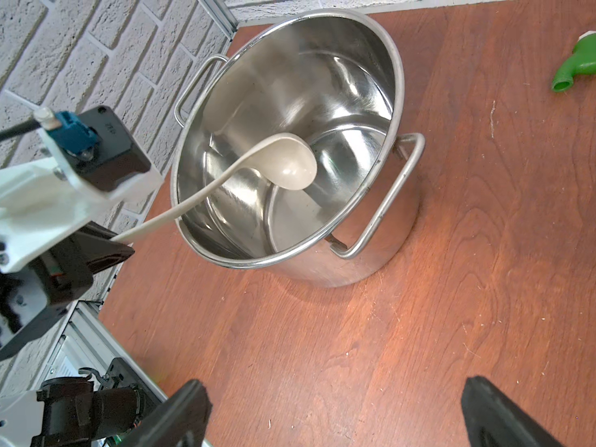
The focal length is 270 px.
What direction, left or right, puts the gripper in line with the spoon? left
What direction, left or right, puts the gripper in line with the steel pot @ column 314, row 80? left
What direction, left or right, puts the gripper in line with the green tap fitting? right
remaining gripper advance to the green tap fitting? about 11.9 inches
